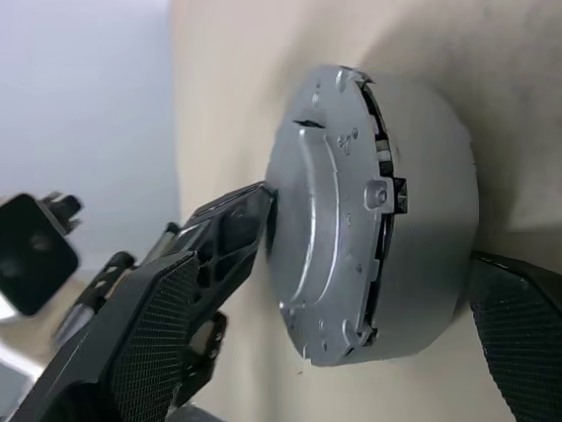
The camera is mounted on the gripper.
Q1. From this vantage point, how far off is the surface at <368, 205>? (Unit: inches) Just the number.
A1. 3.4

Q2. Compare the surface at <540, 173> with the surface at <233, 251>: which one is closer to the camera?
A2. surface at <540, 173>

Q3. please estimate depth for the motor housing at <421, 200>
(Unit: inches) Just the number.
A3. 3.3

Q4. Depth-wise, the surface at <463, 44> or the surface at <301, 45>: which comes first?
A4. surface at <463, 44>

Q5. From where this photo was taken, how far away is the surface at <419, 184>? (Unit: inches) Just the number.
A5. 3.3

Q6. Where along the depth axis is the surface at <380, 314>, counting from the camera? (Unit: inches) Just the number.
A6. 3.5

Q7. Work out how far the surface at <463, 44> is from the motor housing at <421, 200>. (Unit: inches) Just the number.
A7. 2.2

